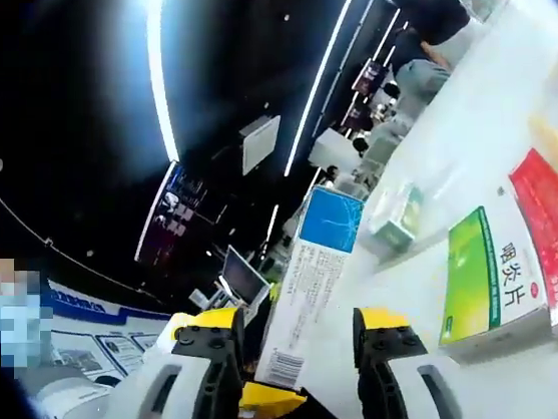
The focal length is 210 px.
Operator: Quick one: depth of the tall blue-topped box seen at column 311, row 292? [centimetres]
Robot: 10.5 centimetres
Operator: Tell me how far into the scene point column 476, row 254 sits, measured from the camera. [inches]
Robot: 3.9 inches
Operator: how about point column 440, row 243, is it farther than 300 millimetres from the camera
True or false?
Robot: False
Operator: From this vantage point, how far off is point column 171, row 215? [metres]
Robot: 0.918 metres
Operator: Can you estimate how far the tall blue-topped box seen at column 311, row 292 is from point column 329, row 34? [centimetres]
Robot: 448.8 centimetres
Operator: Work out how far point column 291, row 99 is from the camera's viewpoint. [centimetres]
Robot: 361.5 centimetres
